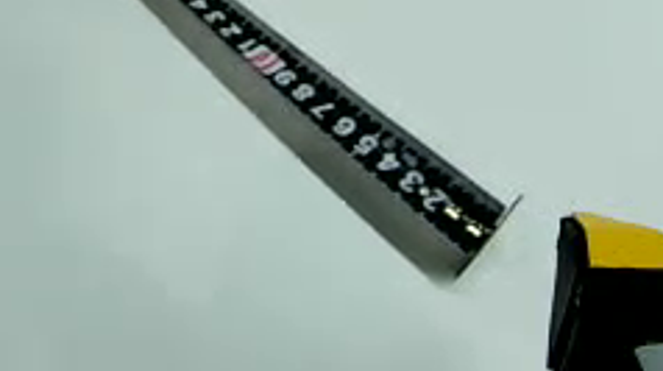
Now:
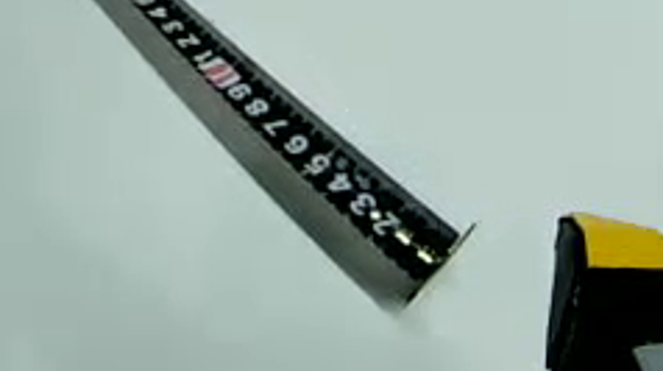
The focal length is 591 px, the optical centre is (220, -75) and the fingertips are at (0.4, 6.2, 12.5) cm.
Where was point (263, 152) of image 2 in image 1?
[311, 134]
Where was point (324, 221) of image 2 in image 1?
[374, 200]
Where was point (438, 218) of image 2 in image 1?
[485, 193]
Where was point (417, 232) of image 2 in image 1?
[465, 206]
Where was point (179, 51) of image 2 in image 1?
[223, 40]
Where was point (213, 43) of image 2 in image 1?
[255, 31]
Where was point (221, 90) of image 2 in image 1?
[267, 76]
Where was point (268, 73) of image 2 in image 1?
[313, 60]
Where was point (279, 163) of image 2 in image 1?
[329, 144]
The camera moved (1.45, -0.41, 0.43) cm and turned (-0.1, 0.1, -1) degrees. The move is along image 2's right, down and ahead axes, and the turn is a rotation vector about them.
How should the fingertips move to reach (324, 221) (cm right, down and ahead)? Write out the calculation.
Match in image 1: (374, 200)
Lens distortion: too large to triangulate
Depth by eye ≈ 16.5 cm
Right of the camera ≈ 3.2 cm
Down from the camera ≈ 9.2 cm
From the fingertips = (right, down, depth) − fingertips = (3.2, 9.2, 16.5) − (0.4, 6.2, 12.5) = (2.8, 3.0, 4.0) cm
Between the fingers? no
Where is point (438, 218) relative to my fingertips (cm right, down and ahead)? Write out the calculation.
Match in image 1: (485, 193)
Lens distortion: too large to triangulate
Depth by eye ≈ 15.2 cm
Right of the camera ≈ 6.5 cm
Down from the camera ≈ 8.7 cm
From the fingertips = (right, down, depth) − fingertips = (6.5, 8.7, 15.2) − (0.4, 6.2, 12.5) = (6.1, 2.5, 2.7) cm
Between the fingers? no
